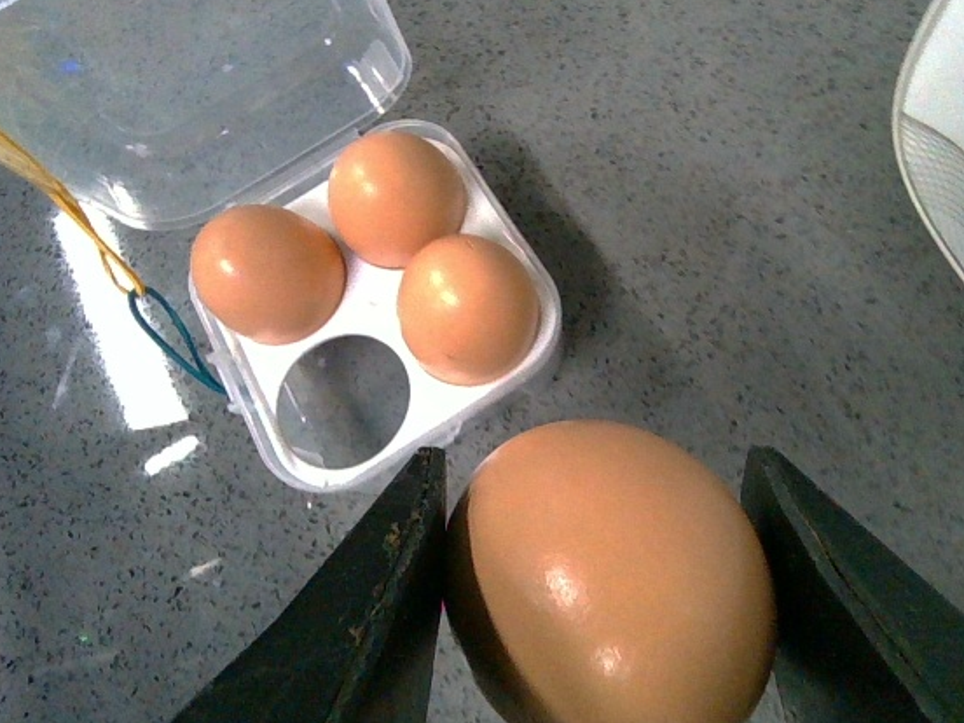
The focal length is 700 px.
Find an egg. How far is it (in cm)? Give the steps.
Pixel: (610, 582)
Edges: (447, 572), (769, 572)
Size in pixels = 769 - 447 = 322 px
True size ≈ 3.9 cm
Depth = focal length * true size / size in pixels = 700 * 3.9 / 322 = 8.5 cm
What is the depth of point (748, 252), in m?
0.240
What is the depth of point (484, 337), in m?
0.189
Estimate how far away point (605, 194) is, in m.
0.257
